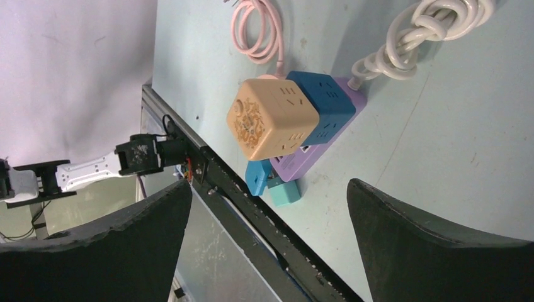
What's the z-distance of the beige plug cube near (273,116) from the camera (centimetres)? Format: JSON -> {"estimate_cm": 21.4}
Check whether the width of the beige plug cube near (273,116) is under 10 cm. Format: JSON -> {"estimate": true}
